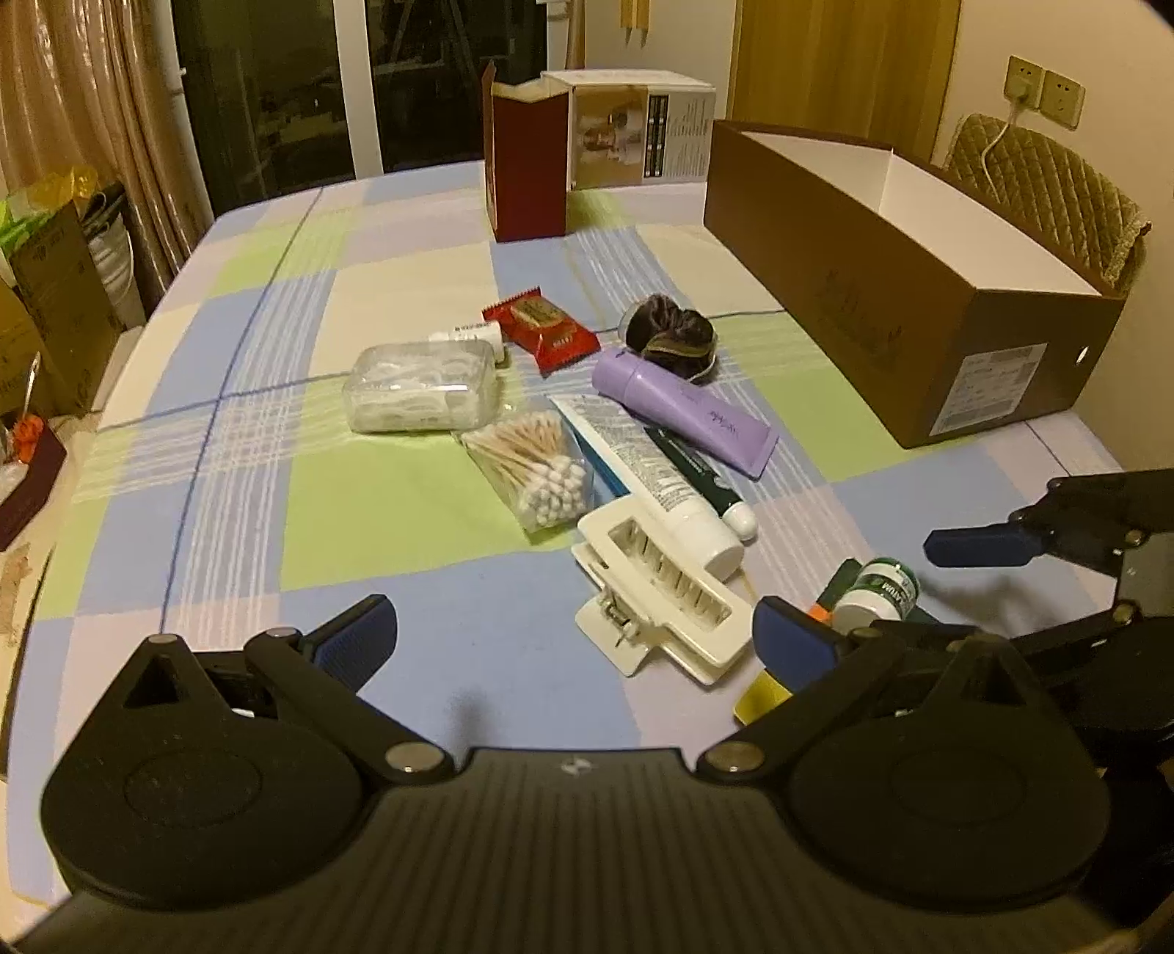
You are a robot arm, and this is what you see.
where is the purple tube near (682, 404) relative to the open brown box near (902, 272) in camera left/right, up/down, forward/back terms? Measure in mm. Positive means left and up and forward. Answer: [133, -80, 32]
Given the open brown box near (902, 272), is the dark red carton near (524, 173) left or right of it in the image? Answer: left
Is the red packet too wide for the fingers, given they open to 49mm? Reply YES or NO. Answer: NO
